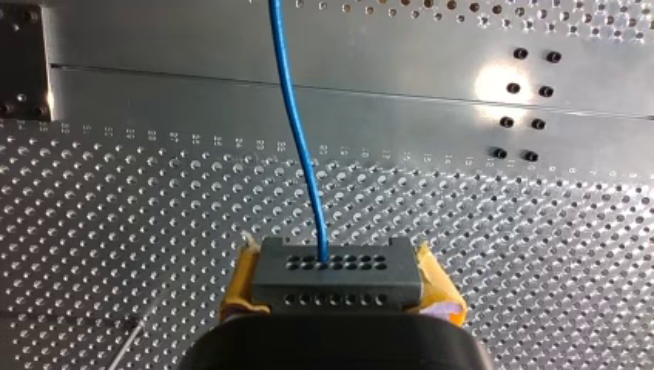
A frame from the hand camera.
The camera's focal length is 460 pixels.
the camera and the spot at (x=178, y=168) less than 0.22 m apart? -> no
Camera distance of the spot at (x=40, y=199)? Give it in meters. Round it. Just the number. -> 0.45
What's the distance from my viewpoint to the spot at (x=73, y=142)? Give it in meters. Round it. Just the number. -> 0.43
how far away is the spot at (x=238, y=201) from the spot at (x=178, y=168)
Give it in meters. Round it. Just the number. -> 0.06
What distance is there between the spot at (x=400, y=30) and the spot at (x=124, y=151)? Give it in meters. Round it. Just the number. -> 0.28
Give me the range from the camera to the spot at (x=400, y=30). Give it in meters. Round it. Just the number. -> 0.41
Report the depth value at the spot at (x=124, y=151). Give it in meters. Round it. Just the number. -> 0.44
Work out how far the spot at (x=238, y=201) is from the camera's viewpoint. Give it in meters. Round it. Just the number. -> 0.45
